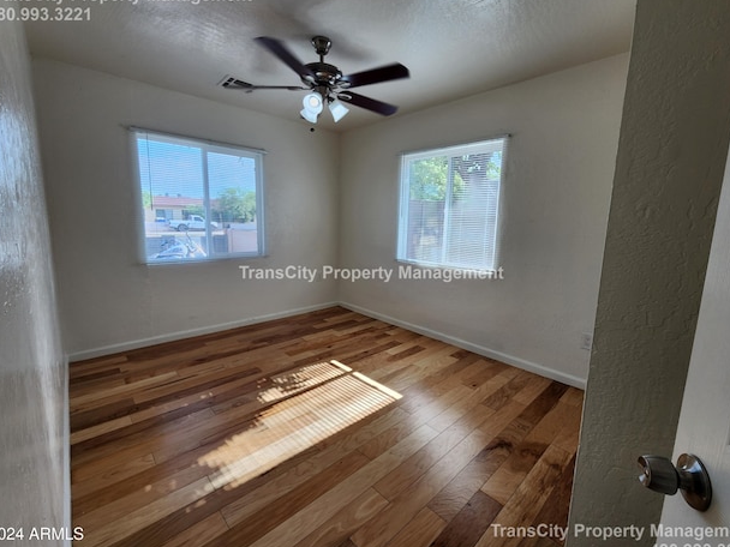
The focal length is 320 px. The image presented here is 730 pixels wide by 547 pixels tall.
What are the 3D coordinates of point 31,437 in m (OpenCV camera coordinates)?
(-0.75, 0.37, 0.73)

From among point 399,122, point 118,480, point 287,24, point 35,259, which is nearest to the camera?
point 35,259

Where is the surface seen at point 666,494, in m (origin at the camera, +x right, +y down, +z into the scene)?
(0.48, 0.35, 0.49)

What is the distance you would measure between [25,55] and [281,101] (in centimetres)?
175

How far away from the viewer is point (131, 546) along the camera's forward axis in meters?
1.24

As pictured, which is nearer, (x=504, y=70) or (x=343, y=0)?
(x=343, y=0)

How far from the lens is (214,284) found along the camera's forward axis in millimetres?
3459

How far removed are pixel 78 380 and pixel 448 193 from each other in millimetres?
3481

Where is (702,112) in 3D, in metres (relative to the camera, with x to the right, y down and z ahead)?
(0.71, -0.34, 0.65)

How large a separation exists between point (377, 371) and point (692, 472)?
2345 millimetres

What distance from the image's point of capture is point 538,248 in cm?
259

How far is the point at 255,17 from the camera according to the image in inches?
72.8

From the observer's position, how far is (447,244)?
3.24 m

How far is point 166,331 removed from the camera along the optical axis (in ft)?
10.5

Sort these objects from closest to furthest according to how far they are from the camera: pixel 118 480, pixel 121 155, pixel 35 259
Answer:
pixel 35 259 → pixel 118 480 → pixel 121 155

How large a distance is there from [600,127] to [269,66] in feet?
8.06

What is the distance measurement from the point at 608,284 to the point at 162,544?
1797mm

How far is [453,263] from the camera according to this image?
3.22 metres

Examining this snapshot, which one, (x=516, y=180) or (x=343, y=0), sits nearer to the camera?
(x=343, y=0)

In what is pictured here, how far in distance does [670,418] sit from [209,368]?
2843 millimetres

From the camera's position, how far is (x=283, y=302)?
4.06m

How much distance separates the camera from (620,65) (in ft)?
6.88

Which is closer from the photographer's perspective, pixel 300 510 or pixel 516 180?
pixel 300 510
